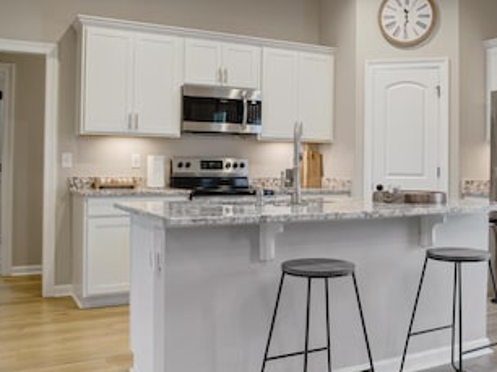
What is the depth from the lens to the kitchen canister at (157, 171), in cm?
523.8
